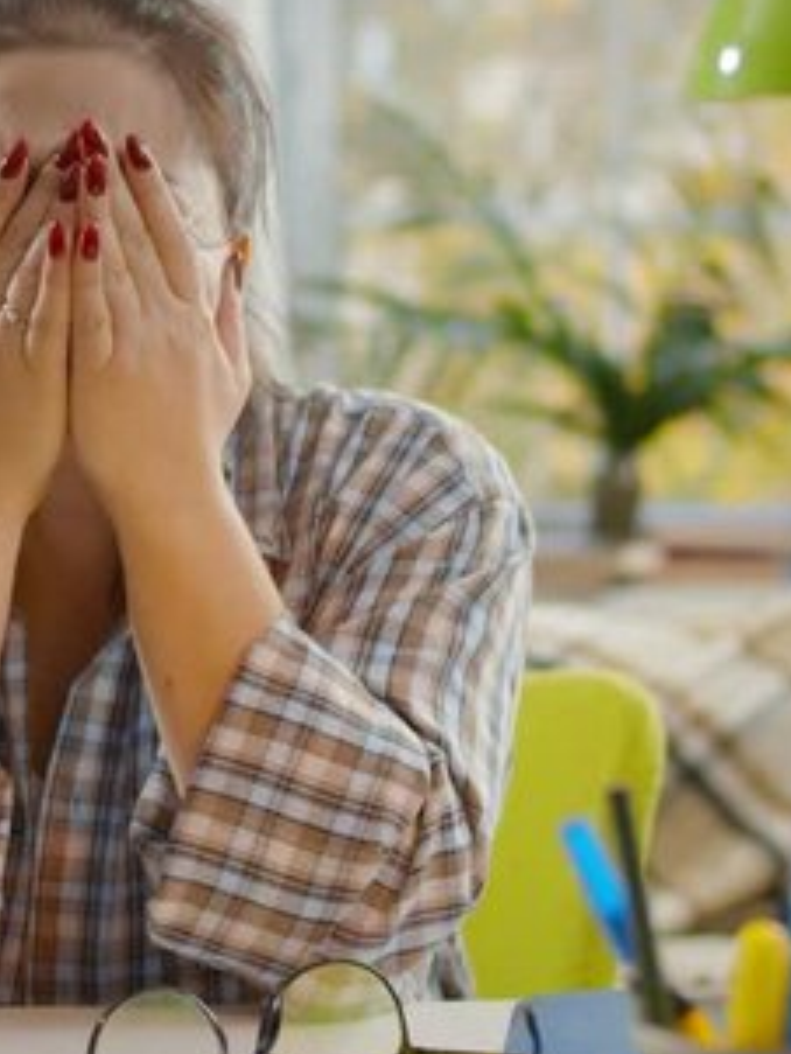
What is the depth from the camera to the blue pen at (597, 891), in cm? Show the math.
Opposite edges: (568, 819), (635, 960)
Actual size across the view ≈ 5.1 cm
Size in pixels = √((635 − 568)² + (960 − 819)²) = 156 px
Focal length ≈ 3250 px
Distance from the camera = focal length × actual size ÷ size in pixels = 3250 × 5.1 ÷ 156 = 106.2 cm
